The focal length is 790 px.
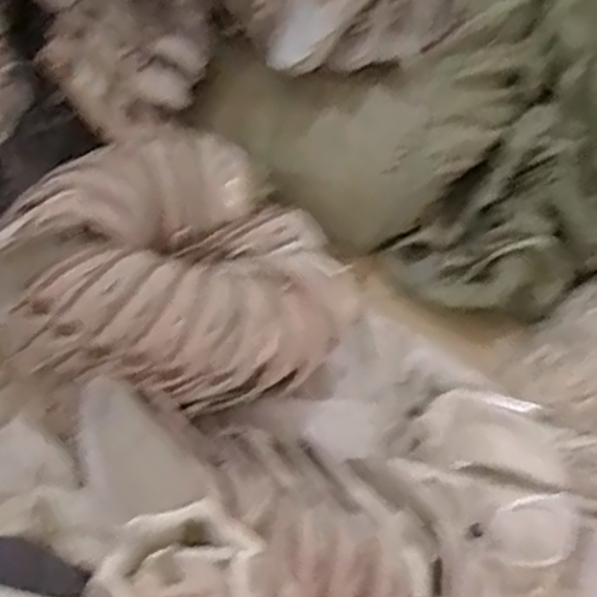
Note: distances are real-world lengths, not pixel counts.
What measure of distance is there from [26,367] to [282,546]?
1.298ft

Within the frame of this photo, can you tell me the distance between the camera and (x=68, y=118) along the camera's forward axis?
115.0 cm

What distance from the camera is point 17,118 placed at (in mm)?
1153

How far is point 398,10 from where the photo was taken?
1.107m

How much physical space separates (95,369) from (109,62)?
482mm

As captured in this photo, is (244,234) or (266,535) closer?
(266,535)

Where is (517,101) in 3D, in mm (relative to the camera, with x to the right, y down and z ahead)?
(302, -277, 1187)

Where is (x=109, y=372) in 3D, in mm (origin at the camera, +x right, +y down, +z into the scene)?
(-207, 81, 844)

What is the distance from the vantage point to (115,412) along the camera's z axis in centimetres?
85.1

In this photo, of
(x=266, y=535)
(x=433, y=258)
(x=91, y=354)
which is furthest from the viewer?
(x=433, y=258)

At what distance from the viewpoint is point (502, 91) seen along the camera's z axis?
1184mm

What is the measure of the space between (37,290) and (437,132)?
0.566 metres

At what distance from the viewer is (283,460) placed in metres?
0.828

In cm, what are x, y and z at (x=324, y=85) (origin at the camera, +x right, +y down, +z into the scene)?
(3.0, -28.0, 107.5)

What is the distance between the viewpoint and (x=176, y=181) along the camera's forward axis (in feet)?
3.274

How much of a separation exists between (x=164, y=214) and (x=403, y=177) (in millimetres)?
324

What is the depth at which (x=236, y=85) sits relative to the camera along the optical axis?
3.691 ft

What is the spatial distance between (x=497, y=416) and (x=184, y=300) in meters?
0.385

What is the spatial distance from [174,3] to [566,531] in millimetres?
907

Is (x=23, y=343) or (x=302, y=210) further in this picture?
(x=302, y=210)

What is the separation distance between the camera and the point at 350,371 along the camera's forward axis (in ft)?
3.388

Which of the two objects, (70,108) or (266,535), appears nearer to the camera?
(266,535)

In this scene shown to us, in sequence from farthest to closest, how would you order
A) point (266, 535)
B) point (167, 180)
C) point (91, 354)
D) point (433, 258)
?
point (433, 258)
point (167, 180)
point (91, 354)
point (266, 535)
